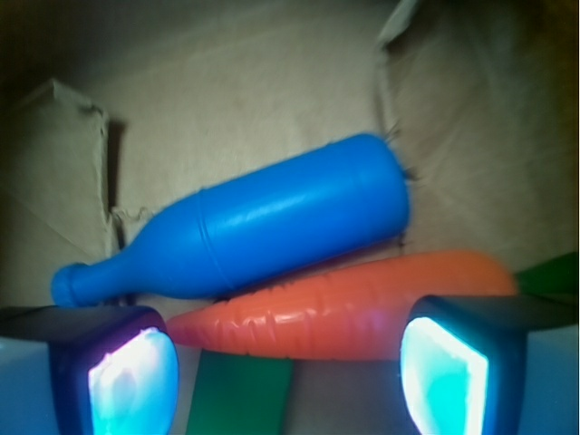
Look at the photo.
Operator: what is distance of point (205, 56) to the camera
Robot: about 11.9 cm
Operator: What's the camera depth reading for the orange carrot near (344, 304)?
Robot: about 7.9 cm
Operator: Let me know the depth of the blue bottle near (263, 232).
Robot: about 8.2 cm
Operator: I'm trying to tell which is farther from the camera, point (385, 119) or point (389, 229).
Robot: point (385, 119)
Operator: I'm checking: point (188, 52) further than 7 cm from the camera? Return a boolean.
Robot: true
